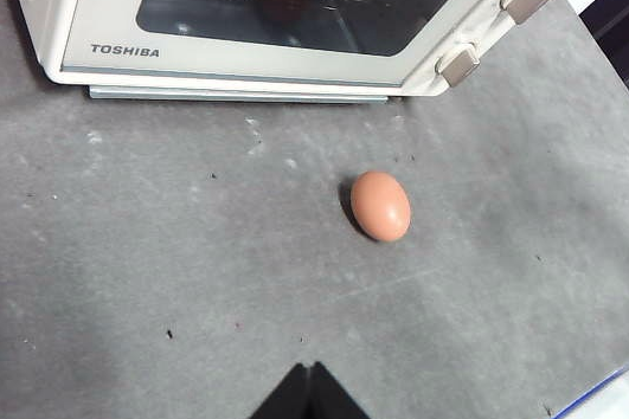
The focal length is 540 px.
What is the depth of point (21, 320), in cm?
27.5
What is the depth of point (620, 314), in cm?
58.0
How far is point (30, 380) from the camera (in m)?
0.27
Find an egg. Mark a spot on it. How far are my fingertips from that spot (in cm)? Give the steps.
Where the fingertips would meet: pixel (314, 377), depth: about 12.3 cm
Egg: pixel (380, 206), depth: about 41.7 cm
Ahead = object depth - fingertip depth = 41.7 - 12.3 = 29.4 cm
Right of the fingertips: about 5.4 cm
Down from the fingertips: about -6.2 cm
Total distance = sqrt(ahead^2 + right^2 + down^2) = sqrt(29.4^2 + 5.4^2 + (-6.2)^2) = 30.5 cm
